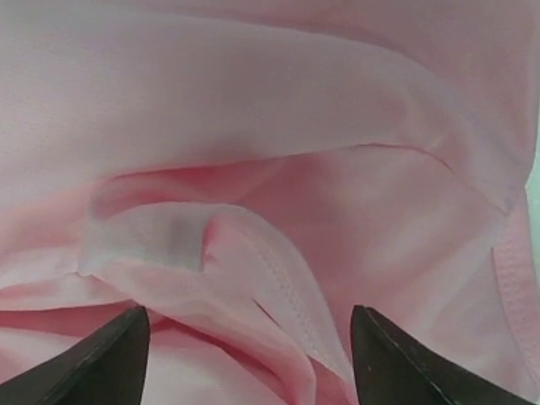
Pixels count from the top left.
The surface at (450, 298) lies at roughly nine inches from the camera.
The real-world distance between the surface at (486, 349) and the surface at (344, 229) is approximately three inches.
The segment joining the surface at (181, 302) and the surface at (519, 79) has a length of six inches.
